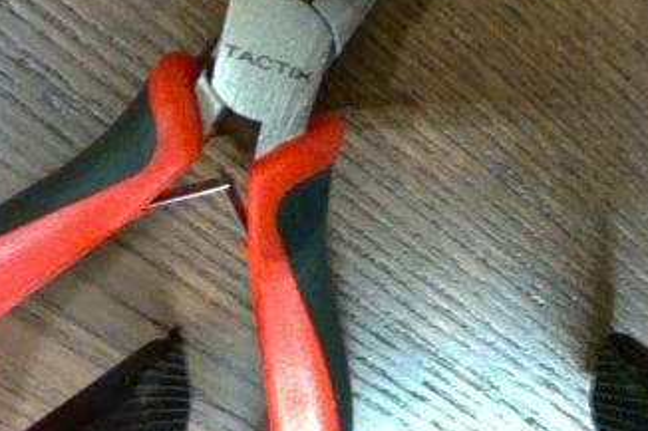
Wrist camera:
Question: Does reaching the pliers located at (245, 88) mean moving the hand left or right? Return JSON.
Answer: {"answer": "left"}

